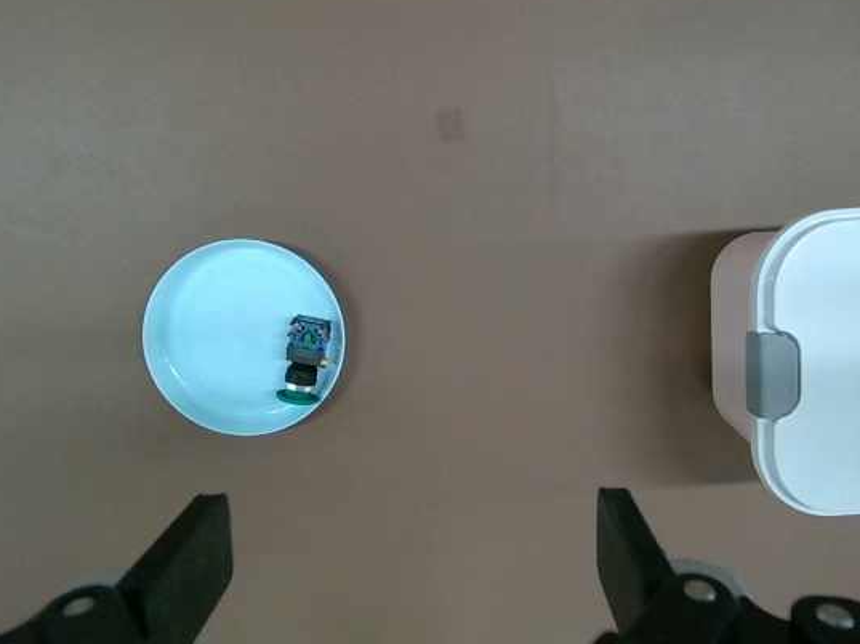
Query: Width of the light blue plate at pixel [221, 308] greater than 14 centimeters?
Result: Yes.
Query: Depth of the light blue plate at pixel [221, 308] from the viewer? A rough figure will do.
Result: Roughly 58 centimeters.
